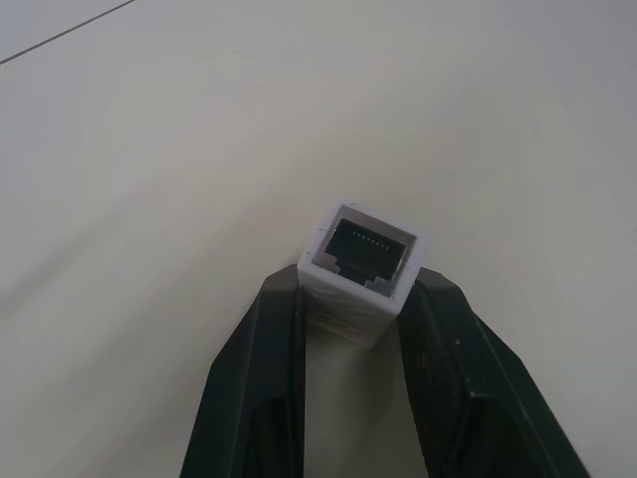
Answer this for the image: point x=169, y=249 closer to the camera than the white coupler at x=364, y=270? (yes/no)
no

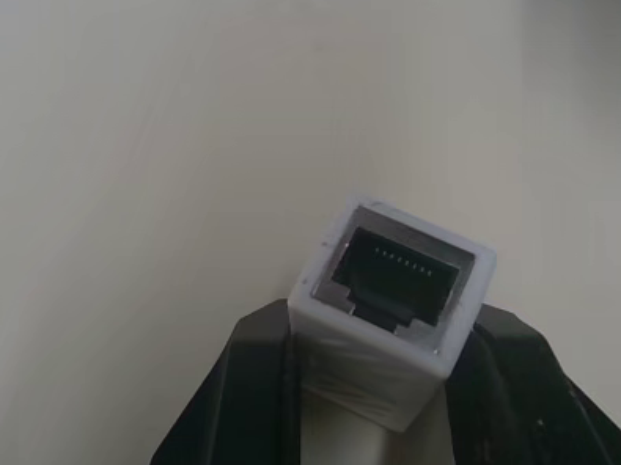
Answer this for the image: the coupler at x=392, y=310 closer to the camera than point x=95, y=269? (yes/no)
yes

